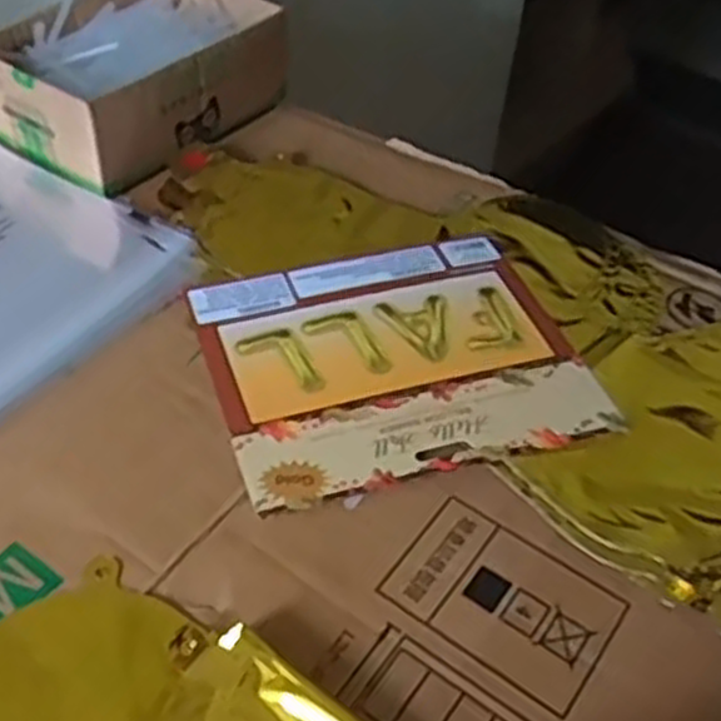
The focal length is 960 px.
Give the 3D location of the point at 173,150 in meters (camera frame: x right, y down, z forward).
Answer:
(-0.129, -0.144, 0.651)

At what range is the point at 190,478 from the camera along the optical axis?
457mm

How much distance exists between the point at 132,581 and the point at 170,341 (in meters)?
0.149

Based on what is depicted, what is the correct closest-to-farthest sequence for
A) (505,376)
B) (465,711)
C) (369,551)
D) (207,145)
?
(465,711) → (369,551) → (505,376) → (207,145)

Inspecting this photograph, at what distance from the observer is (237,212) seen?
2.064ft

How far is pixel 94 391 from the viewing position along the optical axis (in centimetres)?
49.0

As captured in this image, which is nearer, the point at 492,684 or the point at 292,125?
the point at 492,684

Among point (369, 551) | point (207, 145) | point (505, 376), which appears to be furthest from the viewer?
point (207, 145)

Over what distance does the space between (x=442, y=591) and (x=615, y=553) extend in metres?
0.084

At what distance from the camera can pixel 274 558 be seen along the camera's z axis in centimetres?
43.2

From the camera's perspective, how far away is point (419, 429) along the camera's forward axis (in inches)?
19.24

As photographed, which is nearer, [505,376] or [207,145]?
[505,376]

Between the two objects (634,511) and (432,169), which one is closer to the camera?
(634,511)

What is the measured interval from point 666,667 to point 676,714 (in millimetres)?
20

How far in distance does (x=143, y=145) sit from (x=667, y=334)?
0.345 metres

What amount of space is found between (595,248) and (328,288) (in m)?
0.181

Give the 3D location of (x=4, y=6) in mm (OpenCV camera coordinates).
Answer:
(-249, -248, 648)

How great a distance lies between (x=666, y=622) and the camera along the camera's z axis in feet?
1.430

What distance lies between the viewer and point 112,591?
1.358 feet

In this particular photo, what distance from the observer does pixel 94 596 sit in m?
0.412

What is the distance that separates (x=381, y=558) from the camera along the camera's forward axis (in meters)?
0.440

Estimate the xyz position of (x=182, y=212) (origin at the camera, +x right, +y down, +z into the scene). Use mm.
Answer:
(-114, -95, 606)

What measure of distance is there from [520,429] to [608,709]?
0.141 meters
